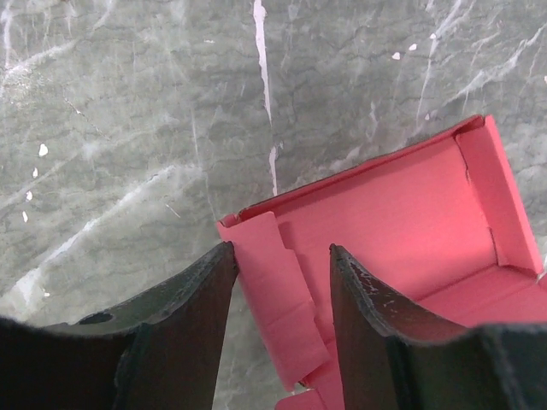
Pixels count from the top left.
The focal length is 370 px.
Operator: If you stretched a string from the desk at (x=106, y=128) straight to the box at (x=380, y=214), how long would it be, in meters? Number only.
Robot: 0.136
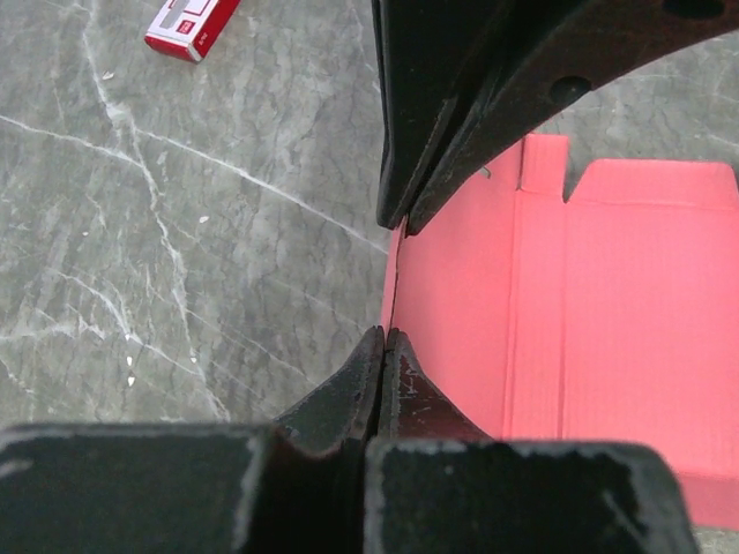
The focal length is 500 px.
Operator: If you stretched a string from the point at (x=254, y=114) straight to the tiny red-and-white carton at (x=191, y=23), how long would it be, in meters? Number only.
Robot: 0.077
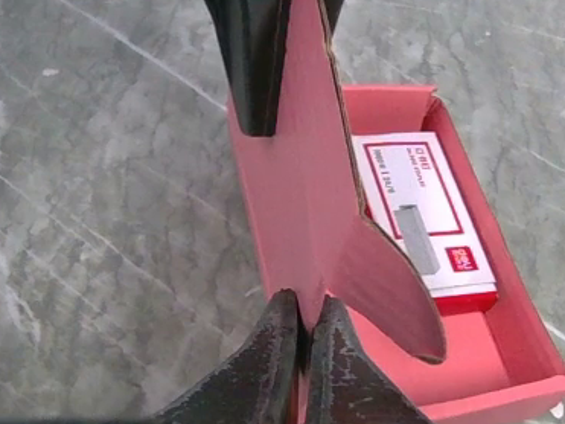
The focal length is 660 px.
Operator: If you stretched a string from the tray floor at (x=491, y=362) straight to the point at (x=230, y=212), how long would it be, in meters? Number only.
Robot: 0.105
